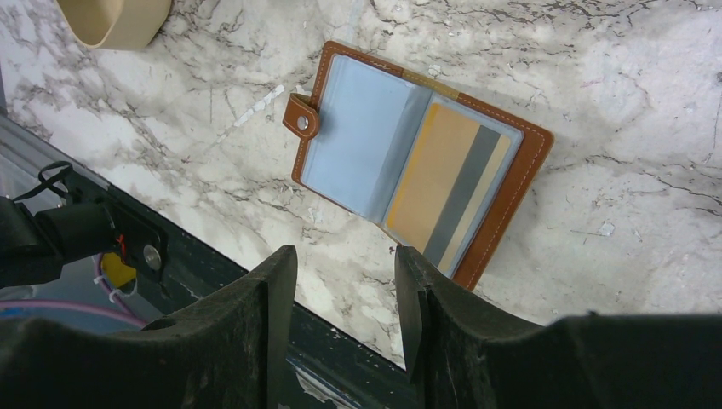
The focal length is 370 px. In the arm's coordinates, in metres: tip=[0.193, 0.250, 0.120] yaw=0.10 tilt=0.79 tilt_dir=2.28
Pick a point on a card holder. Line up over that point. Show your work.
Card holder: pixel (425, 159)
Going straight down, the gripper lands at: (423, 205)
Offset right in the image ≈ -0.001 m
Offset up in the image ≈ 0.027 m
Image right, in the arm's axes = (cos(yaw), sin(yaw)) = (cos(0.10), sin(0.10)) = (0.995, 0.100)
Image up, in the arm's axes = (-sin(yaw), cos(yaw)) = (-0.100, 0.995)
Move = offset right × image right + offset up × image up = -0.001 × (0.995, 0.100) + 0.027 × (-0.100, 0.995) = (-0.004, 0.027) m
Target = tip + move = (0.193, 0.250) + (-0.004, 0.027) = (0.189, 0.277) m
Length of the move = √((-0.004)² + 0.027²) = 0.027 m
Lined up already (within 0.02 m)? 0.027 ≥ 0.02, so no
